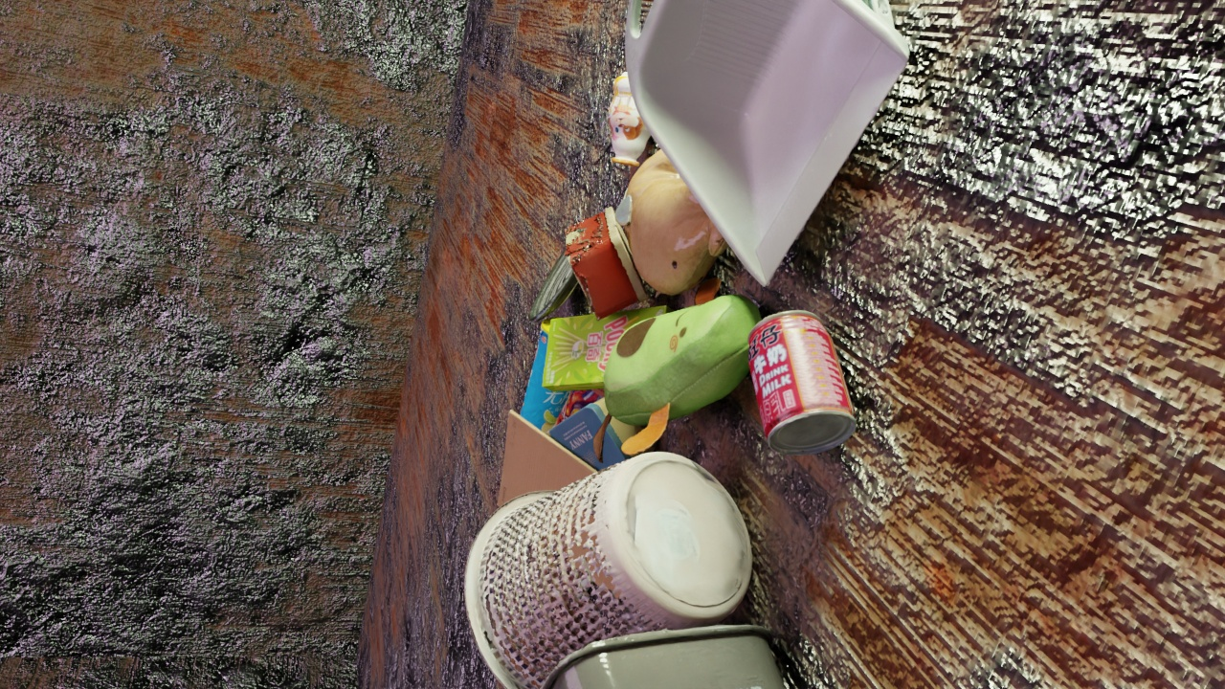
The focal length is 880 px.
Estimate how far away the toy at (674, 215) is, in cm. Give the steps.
Edge pixels: (633, 174), (704, 276)
True span: about 12.5 cm
Span in pixels = sqrt((704 - 633)^2 + (276 - 174)^2) = 124 px
Distance = focal length * true span / span in pixels = 880 * 12.5 / 124 = 88.7 cm
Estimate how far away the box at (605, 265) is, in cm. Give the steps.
Edge pixels: (585, 219), (623, 308)
True span: about 11.2 cm
Span in pixels = sqrt((623 - 585)^2 + (308 - 219)^2) = 97 px
Distance = focal length * true span / span in pixels = 880 * 11.2 / 97 = 101.6 cm
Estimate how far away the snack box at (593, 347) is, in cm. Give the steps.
Edge pixels: (541, 324), (666, 310)
True span: about 14.1 cm
Span in pixels = sqrt((666 - 541)^2 + (324 - 310)^2) = 126 px
Distance = focal length * true span / span in pixels = 880 * 14.1 / 126 = 98.5 cm
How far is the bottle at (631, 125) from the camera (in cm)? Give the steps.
Edge pixels: (623, 72), (633, 166)
True span: about 11.7 cm
Span in pixels = sqrt((633 - 623)^2 + (166 - 72)^2) = 95 px
Distance = focal length * true span / span in pixels = 880 * 11.7 / 95 = 108.4 cm
